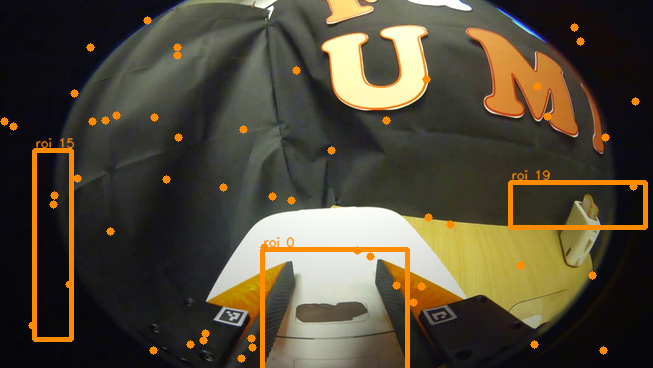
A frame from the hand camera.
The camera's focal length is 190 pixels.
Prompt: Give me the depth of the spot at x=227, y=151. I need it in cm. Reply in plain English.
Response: Roughly 44.5 cm from the viewpoint.

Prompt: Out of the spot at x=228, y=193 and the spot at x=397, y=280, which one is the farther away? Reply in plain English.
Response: Farther: the spot at x=228, y=193

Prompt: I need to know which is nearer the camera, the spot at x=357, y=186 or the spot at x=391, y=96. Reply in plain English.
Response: It's the spot at x=391, y=96.

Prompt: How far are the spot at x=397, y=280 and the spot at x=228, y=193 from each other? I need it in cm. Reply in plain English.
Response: ~48.4 cm

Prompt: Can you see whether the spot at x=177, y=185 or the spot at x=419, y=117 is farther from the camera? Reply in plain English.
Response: That's the spot at x=177, y=185.

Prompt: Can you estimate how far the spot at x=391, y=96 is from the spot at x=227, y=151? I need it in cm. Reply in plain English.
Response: That's roughly 41.6 cm.

